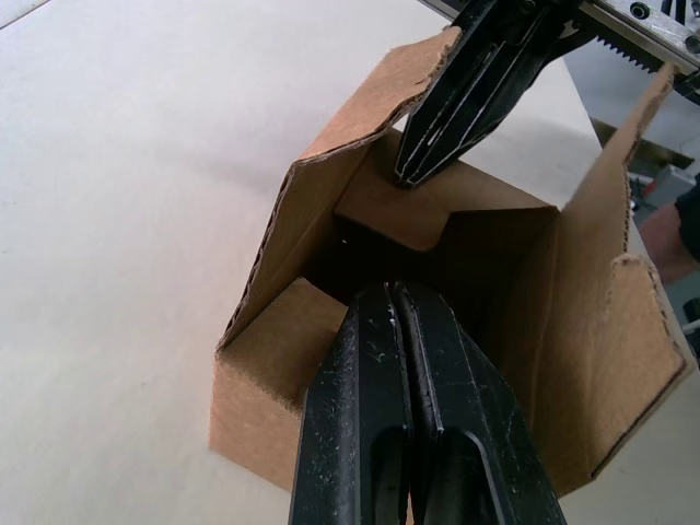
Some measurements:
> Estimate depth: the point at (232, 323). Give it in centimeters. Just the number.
8.2
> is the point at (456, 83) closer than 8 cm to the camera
no
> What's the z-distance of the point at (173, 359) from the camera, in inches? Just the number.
5.3
